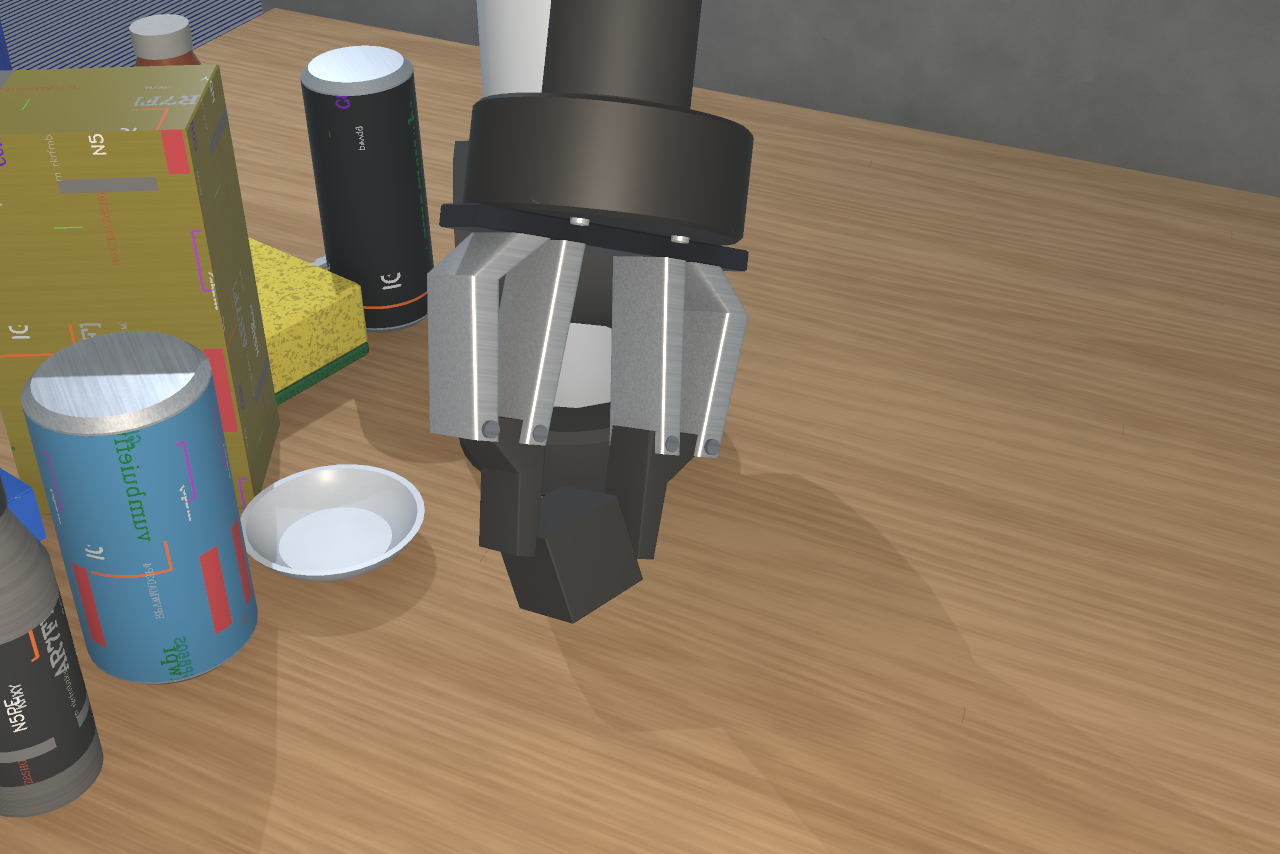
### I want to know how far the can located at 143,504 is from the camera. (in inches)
Its depth is about 24.2 in.

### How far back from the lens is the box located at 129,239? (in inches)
Looks like 26.9 in.

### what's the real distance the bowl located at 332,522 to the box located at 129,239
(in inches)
The distance is about 5.7 in.

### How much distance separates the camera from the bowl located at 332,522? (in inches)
Close to 29.2 in.

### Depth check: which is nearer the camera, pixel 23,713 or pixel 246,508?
That's pixel 23,713.

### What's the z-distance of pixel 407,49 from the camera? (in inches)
Depth: 47.0 in.

